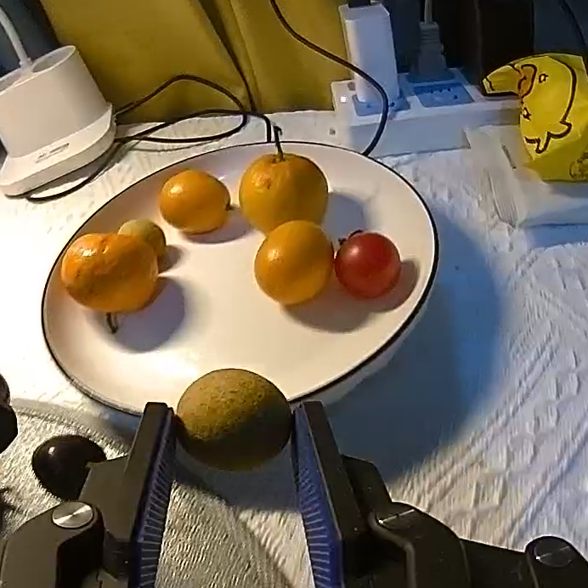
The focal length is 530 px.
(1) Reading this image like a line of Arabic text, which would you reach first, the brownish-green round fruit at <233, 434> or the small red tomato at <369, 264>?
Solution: The small red tomato
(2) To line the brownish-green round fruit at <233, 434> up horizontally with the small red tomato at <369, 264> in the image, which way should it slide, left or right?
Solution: Right
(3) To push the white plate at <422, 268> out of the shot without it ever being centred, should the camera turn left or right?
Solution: Left
